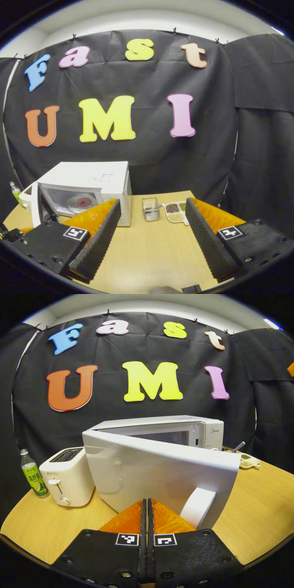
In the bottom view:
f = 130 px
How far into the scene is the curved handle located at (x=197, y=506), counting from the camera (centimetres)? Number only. 10.2
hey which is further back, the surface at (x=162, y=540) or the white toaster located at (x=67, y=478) white toaster located at (x=67, y=478)
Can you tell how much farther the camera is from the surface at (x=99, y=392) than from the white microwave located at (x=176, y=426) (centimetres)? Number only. 27.5
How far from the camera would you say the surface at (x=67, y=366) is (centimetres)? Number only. 54.7
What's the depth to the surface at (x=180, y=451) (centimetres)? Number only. 13.4
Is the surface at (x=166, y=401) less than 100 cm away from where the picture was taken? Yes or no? Yes
